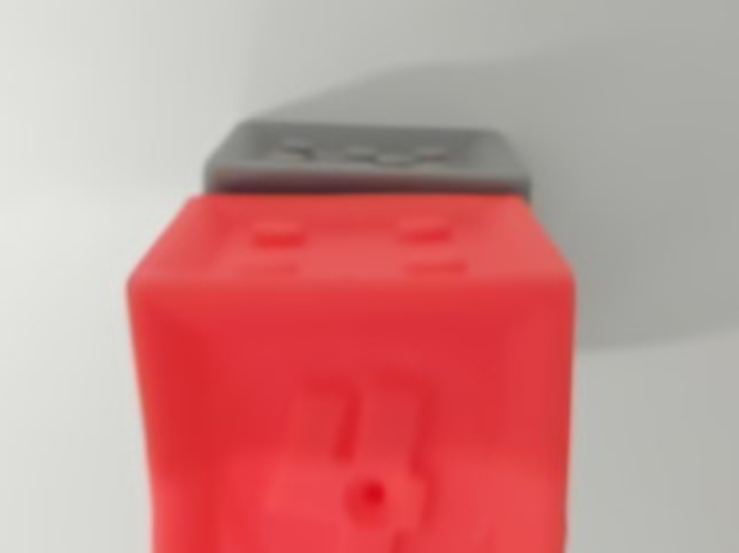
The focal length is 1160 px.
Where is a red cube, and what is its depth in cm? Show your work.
Pixel: (356, 359)
Edge pixels: (148, 431), (568, 431)
Size in pixels = 568 - 148 = 420 px
Physical size: about 5.2 cm
Depth = focal length * physical size / size in pixels = 1160 * 5.2 / 420 = 14.4 cm
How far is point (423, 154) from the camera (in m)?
0.224
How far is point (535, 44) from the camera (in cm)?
23.6
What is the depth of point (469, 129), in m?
0.240
